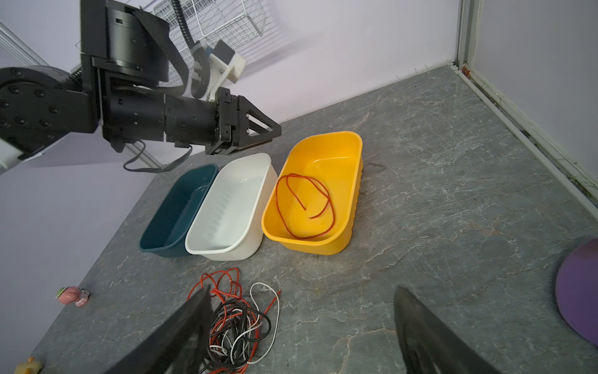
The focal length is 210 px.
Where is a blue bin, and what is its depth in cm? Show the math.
Position in the image: (163, 238)
Endpoints: (161, 256), (191, 170)
Size in pixels = √((191 - 161)² + (256 - 170)²) = 91 px
Actual size ≈ 25.3 cm
Distance from the camera = focal length · actual size / size in pixels = 210 · 25.3 / 91 = 58.4 cm
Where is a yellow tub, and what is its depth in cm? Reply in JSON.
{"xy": [325, 157], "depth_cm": 49.9}
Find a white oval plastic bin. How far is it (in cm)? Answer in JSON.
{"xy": [225, 234], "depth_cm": 49.0}
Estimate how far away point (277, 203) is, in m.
0.415
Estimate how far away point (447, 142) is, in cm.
40.4
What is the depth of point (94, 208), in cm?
73.0
